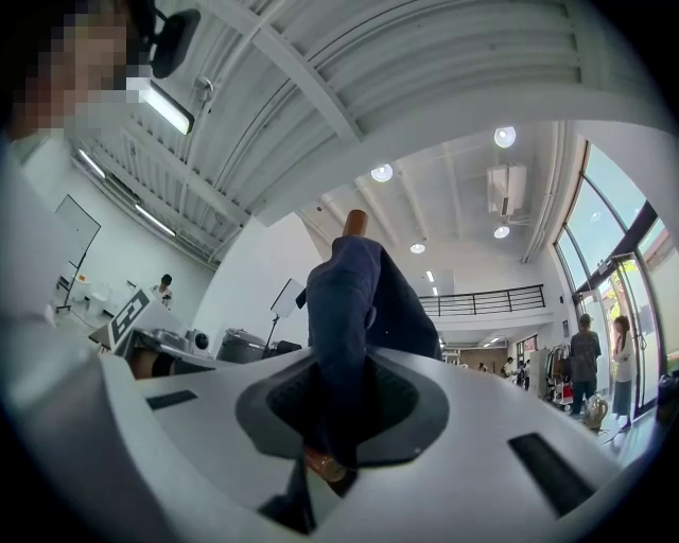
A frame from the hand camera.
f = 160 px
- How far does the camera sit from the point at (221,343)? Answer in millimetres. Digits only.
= 1485
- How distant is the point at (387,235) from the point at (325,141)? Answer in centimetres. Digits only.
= 476.9
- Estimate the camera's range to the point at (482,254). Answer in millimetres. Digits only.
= 4034
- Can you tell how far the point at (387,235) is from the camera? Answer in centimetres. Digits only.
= 552.2
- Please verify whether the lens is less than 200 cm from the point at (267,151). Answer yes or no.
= yes
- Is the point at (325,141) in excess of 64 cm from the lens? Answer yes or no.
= yes
